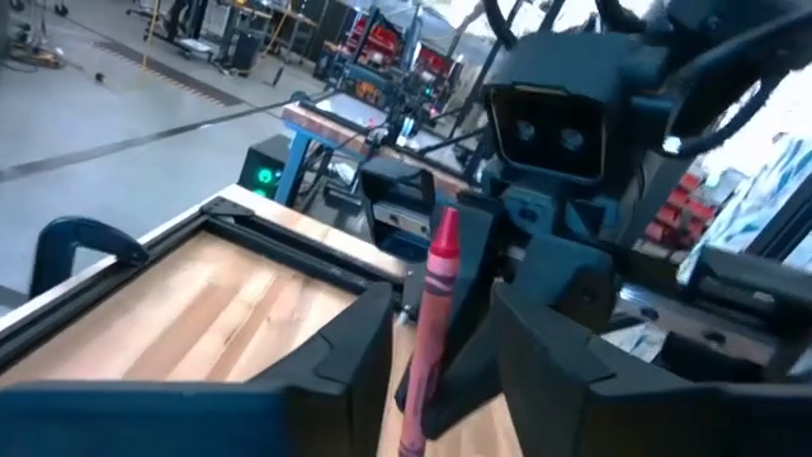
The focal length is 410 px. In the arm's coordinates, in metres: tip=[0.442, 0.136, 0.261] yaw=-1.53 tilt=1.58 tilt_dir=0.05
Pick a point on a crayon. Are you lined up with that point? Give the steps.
Crayon: pixel (438, 287)
Spot straight below the gripper: (445, 305)
Gap right in the image: about -0.004 m
Gap up in the image: about 0.004 m
Image right, in the arm's axes = (cos(yaw), sin(yaw)) = (cos(-1.53), sin(-1.53)) = (0.041, -0.999)
Image up, in the arm's axes = (-sin(yaw), cos(yaw)) = (0.999, 0.041)
Move = gap right * image right + gap up * image up = -0.004 * (0.041, -0.999) + 0.004 * (0.999, 0.041) = (0.004, 0.004) m
Goal = tip + move = (0.442, 0.136) + (0.004, 0.004) = (0.446, 0.140) m
Distance to move = sqrt(0.004^2 + 0.004^2) = 0.006 m
Lined up (within 0.02 m)? 0.006 < 0.02, so yes
